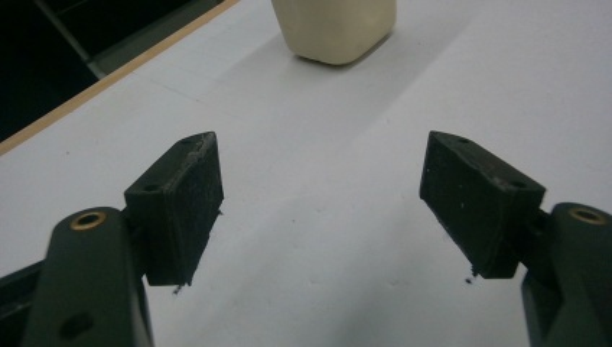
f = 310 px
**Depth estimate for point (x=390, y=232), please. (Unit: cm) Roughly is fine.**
15

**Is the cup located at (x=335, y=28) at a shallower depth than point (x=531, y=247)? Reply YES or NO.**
NO

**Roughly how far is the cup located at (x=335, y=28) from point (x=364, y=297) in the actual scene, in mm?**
186

